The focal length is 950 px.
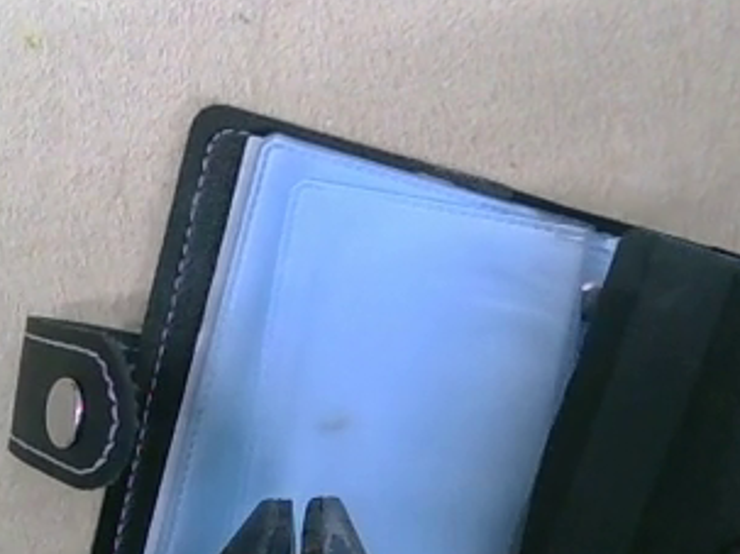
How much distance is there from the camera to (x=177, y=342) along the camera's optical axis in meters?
0.16

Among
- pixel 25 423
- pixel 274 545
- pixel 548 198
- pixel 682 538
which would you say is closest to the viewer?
pixel 274 545

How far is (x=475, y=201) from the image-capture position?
6.72 inches

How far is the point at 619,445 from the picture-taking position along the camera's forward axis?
0.541 feet

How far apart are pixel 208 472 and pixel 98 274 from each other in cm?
3.9

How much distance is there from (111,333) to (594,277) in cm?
8.9

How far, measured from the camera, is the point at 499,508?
0.18 metres

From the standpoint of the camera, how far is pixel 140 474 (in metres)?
0.16

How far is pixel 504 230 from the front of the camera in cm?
17.2

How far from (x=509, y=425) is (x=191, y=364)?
6.0 centimetres

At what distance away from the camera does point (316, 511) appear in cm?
13.4

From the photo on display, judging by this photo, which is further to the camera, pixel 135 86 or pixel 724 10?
pixel 724 10

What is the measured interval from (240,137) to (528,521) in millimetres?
87

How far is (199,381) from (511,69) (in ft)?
0.26

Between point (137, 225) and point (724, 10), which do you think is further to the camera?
point (724, 10)

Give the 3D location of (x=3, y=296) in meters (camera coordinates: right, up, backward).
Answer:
(-0.062, -0.003, -0.159)

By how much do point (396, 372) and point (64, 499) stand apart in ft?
0.21

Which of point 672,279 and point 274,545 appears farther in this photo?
point 672,279

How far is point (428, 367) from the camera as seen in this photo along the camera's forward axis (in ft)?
0.56

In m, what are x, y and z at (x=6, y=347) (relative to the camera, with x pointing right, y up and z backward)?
(-0.062, -0.012, -0.159)

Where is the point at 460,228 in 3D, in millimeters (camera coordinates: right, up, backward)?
(16, 8, -169)

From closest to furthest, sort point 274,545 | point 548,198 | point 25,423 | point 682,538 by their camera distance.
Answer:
point 274,545 < point 25,423 < point 682,538 < point 548,198

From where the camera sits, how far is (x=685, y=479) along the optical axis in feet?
0.52
